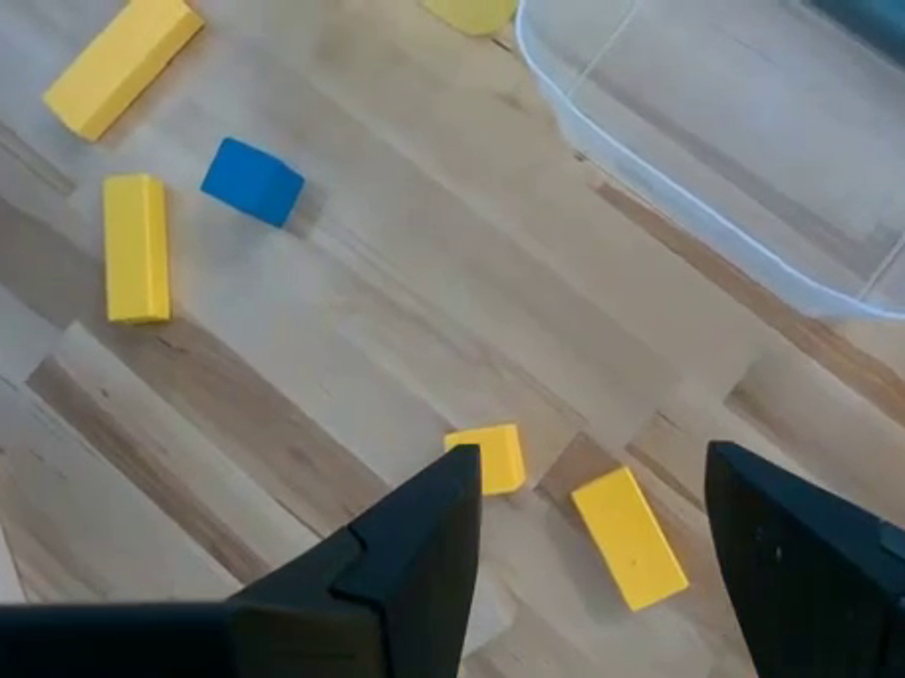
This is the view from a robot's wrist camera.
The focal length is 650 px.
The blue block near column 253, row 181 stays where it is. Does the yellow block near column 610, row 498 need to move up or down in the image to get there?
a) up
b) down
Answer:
a
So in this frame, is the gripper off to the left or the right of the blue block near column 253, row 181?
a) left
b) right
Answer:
b
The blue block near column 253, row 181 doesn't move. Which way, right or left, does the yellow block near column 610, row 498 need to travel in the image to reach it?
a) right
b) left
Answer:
b
